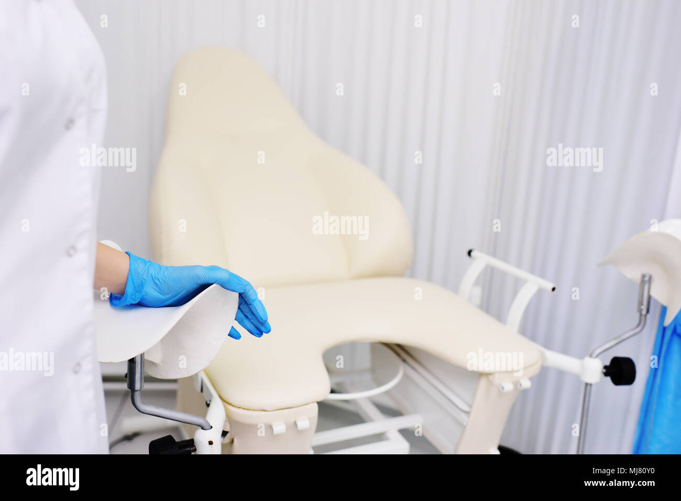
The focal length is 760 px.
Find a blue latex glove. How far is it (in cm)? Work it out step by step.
Pixel: (186, 287)
Edges: (128, 276), (264, 306)
Size in pixels = sqrt((264 - 128)**2 + (306 - 276)**2) = 139 px
True size ~ 19.7 cm
Depth = focal length * true size / size in pixels = 760 * 19.7 / 139 = 107.7 cm
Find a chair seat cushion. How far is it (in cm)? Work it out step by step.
Pixel: (353, 321)
Edges: (211, 362), (528, 340)
Size in pixels = sqrt((528 - 211)**2 + (362 - 340)**2) = 318 px
True size ~ 51.1 cm
Depth = focal length * true size / size in pixels = 760 * 51.1 / 318 = 122.1 cm
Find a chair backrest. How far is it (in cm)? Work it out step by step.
Pixel: (264, 185)
Edges: (168, 111), (403, 273)
Size in pixels = sqrt((403 - 168)**2 + (273 - 111)**2) = 285 px
True size ~ 56.2 cm
Depth = focal length * true size / size in pixels = 760 * 56.2 / 285 = 149.9 cm
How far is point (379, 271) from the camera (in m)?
1.48
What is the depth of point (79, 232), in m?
0.88
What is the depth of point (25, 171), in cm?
86.1
